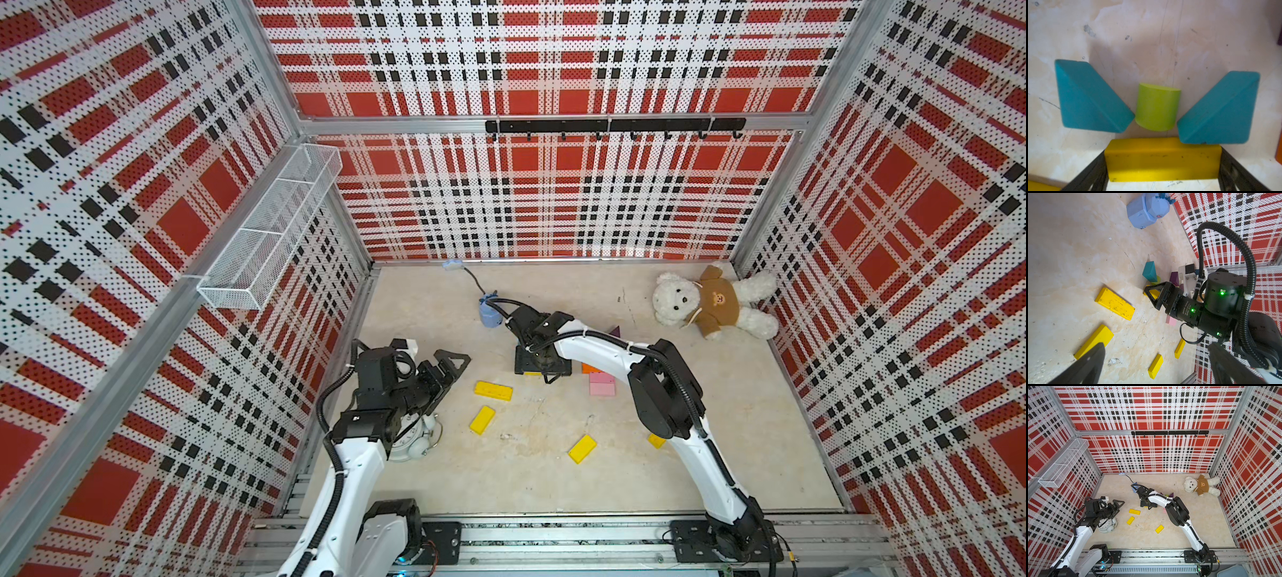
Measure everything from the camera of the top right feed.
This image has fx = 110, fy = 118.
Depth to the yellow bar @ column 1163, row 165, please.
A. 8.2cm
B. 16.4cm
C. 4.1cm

A.

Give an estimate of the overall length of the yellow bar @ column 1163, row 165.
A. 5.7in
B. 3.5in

B.

